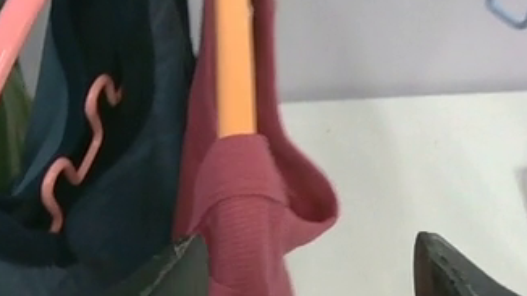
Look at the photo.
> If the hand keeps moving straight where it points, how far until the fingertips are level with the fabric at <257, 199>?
around 32 millimetres
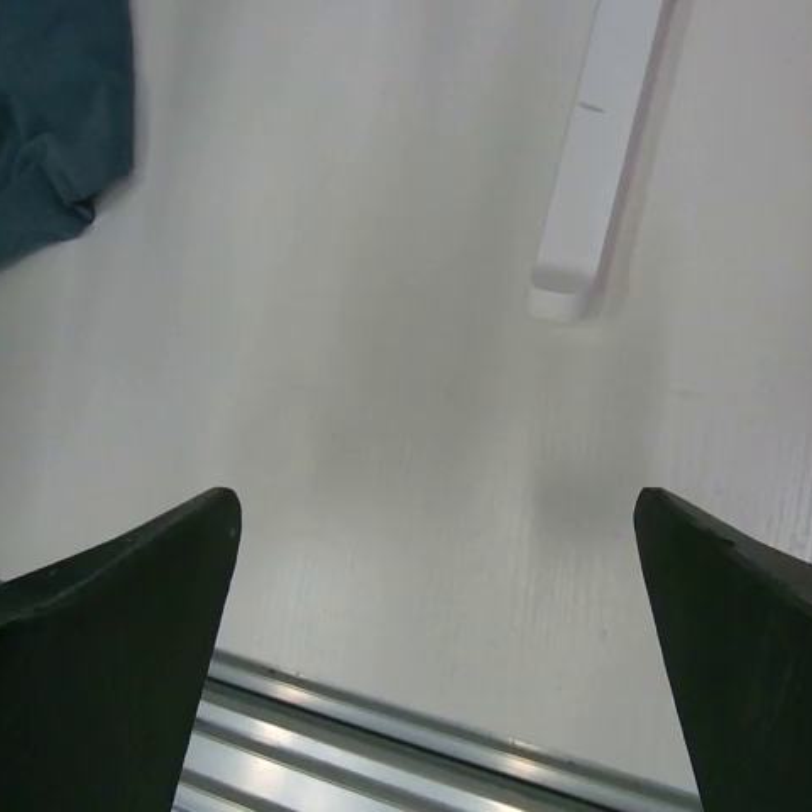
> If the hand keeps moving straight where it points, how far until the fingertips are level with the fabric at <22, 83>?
around 335 millimetres
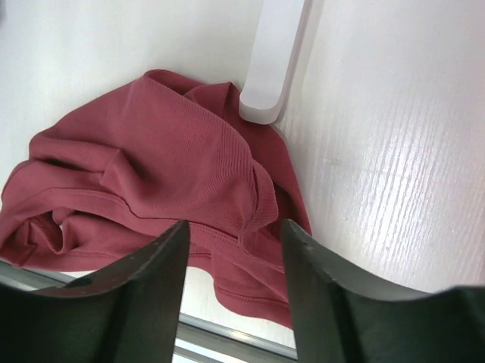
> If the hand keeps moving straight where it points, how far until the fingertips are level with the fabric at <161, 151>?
around 75 millimetres
